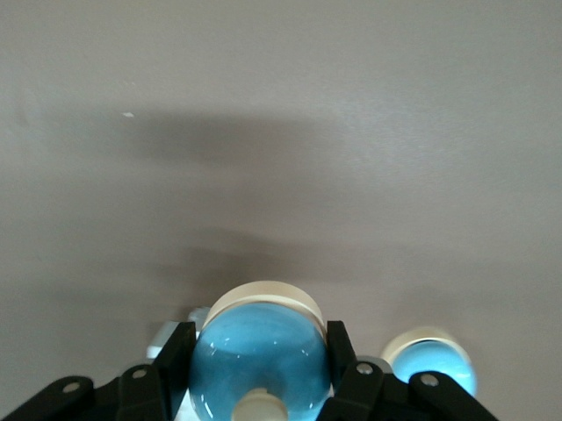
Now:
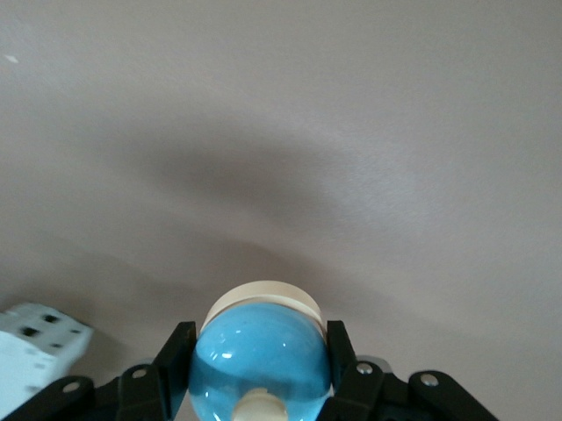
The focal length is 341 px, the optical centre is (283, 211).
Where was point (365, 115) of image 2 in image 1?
[438, 70]
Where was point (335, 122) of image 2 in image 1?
[413, 84]
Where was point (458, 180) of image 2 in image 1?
[536, 102]
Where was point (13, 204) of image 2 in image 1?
[159, 232]
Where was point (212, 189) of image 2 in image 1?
[321, 172]
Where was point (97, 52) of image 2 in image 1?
[193, 84]
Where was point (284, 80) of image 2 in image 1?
[359, 60]
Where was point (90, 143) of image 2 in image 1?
[208, 163]
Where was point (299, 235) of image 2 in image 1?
[404, 191]
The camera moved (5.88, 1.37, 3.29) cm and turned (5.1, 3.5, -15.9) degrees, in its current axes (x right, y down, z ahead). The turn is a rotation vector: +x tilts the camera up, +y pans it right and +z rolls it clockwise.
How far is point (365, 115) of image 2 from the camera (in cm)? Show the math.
In image 1: (438, 70)
Lens distortion: small
With the camera's turn undone = (438, 70) rotated by (-5.1, -3.5, 15.9) degrees = (437, 149)
Shift in x = 437 - 365 = 72 px
Pixels from centre = 437 - 283 = 154 px
Depth = (focal length * move right - pixels from centre * move ahead) / shift = (341 * 5.88 - 154 * 3.29) / 72 = (2005.08 - 506.66) / 72 = 1498.42 / 72 = 20.8 cm
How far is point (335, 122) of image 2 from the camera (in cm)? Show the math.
In image 1: (413, 84)
Lens distortion: small
With the camera's turn undone = (413, 84) rotated by (-5.1, -3.5, 15.9) degrees = (411, 155)
Shift in x = 411 - 335 = 76 px
Pixels from centre = 411 - 283 = 128 px
Depth = (focal length * move right - pixels from centre * move ahead) / shift = (341 * 5.88 - 128 * 3.29) / 76 = (2005.08 - 421.12) / 76 = 1583.96 / 76 = 20.8 cm
